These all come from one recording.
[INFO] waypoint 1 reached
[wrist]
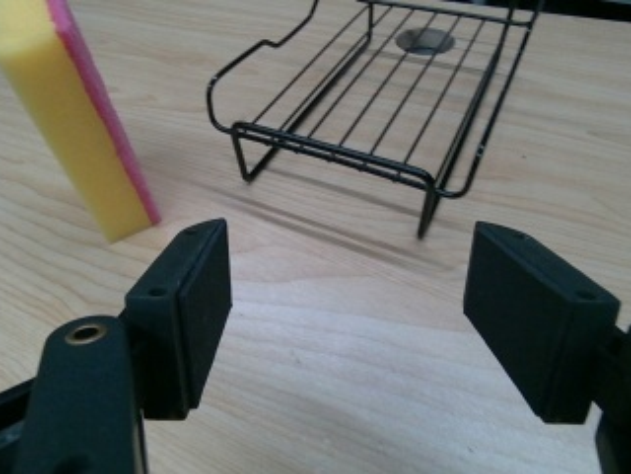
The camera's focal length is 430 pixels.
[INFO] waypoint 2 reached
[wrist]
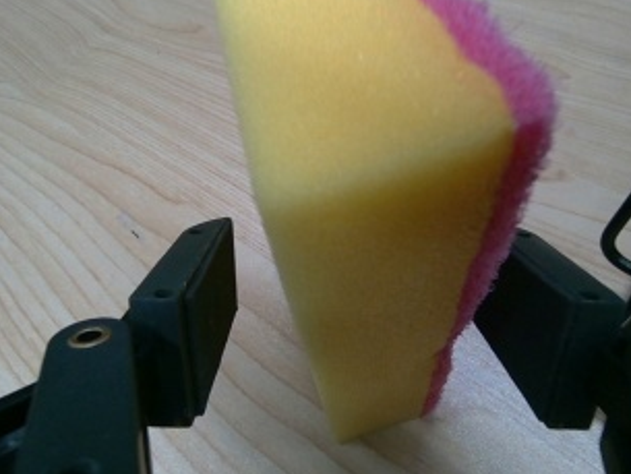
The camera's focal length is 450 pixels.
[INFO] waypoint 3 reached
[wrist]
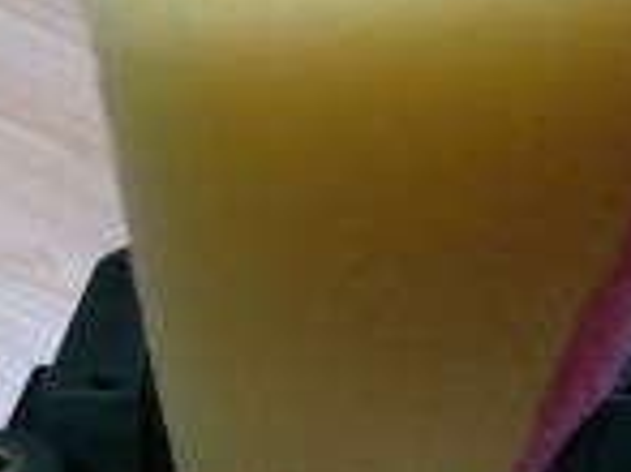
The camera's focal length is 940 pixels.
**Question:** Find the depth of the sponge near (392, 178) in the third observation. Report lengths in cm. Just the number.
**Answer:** 4.3

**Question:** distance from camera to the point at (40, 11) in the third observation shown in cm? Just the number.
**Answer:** 42.7

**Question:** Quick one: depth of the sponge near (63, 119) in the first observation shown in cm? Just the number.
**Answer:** 17.8

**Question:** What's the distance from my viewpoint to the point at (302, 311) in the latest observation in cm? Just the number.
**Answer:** 5.1

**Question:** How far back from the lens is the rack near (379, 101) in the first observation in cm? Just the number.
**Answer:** 30.9

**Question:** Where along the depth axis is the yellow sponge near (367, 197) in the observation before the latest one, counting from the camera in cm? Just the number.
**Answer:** 4.4

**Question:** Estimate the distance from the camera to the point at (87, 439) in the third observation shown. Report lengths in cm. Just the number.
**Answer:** 7.4

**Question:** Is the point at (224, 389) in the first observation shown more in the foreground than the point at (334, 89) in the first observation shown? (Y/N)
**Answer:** Y

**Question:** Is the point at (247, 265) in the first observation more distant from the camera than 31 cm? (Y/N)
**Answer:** N

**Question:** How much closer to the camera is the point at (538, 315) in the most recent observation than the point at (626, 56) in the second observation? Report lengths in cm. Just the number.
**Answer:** 15.3

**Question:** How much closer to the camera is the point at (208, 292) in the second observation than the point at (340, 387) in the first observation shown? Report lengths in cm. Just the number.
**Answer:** 9.5

